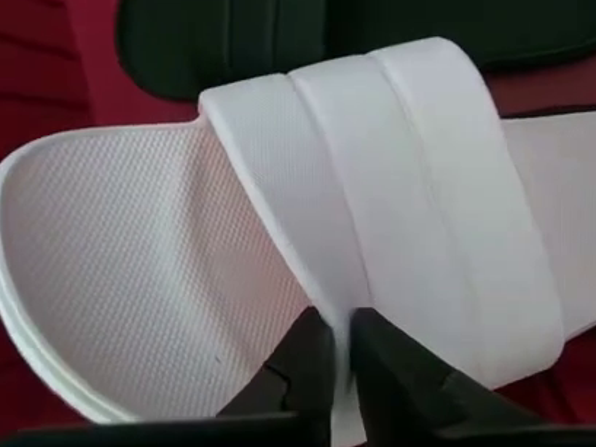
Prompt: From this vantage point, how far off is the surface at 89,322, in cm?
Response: 11.2 cm.

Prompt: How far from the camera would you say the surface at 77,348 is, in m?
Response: 0.107 m.

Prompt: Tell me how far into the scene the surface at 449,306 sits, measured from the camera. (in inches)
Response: 5.0 in.

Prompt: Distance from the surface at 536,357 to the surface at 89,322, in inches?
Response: 4.8 in.

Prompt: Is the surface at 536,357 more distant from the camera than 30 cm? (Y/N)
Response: N.

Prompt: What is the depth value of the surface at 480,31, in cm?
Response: 21.8 cm.

